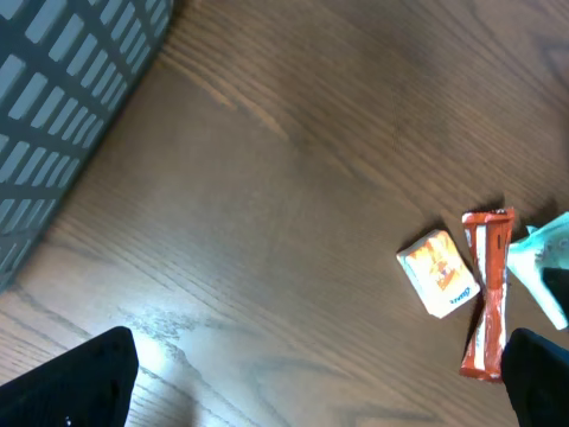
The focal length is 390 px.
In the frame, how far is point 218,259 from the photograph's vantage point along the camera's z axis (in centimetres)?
37.7

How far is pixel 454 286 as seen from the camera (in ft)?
1.202

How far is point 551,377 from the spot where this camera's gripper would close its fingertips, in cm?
5.1

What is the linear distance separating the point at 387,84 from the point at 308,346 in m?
0.282

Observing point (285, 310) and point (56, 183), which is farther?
point (285, 310)

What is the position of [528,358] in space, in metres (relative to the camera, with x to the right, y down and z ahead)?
(0.054, 0.032, 0.081)

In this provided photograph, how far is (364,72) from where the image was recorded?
396 mm

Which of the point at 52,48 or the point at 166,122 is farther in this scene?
the point at 166,122

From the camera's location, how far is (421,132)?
400mm

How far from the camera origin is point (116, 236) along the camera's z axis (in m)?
0.369

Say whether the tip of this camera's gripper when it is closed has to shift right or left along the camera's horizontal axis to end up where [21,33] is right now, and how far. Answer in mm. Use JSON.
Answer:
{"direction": "left", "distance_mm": 125}

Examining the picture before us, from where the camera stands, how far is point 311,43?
0.392 meters

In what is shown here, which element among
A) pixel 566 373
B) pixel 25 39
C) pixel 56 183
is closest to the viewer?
pixel 566 373

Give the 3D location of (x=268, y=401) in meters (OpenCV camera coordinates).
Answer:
(-0.015, 0.184, 0.379)

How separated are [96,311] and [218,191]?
0.510ft

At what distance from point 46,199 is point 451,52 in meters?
0.414

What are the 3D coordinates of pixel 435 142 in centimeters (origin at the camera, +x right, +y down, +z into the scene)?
(16.3, -7.6, 40.1)

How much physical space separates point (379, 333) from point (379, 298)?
0.037m

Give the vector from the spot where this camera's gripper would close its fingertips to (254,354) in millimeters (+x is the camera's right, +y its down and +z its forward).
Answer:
(-36, 103, 284)

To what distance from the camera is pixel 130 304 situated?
0.369 metres

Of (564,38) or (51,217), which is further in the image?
(564,38)

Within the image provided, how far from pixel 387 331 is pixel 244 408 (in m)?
0.160

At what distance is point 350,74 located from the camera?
1.295 ft

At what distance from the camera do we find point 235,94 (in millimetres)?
383

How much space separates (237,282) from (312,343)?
9.6 centimetres

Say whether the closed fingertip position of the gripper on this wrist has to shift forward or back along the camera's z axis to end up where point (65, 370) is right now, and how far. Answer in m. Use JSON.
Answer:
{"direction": "back", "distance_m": 0.018}

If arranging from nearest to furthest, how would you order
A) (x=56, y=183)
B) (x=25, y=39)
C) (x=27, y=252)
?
(x=25, y=39)
(x=56, y=183)
(x=27, y=252)
